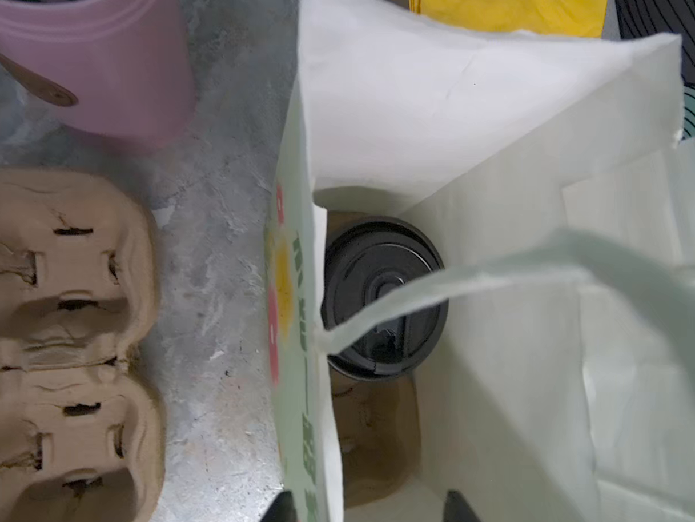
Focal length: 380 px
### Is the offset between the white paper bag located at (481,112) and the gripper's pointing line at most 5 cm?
No.

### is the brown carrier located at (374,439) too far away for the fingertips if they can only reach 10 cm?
Yes.

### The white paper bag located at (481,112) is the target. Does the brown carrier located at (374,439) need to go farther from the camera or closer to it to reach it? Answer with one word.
Closer.

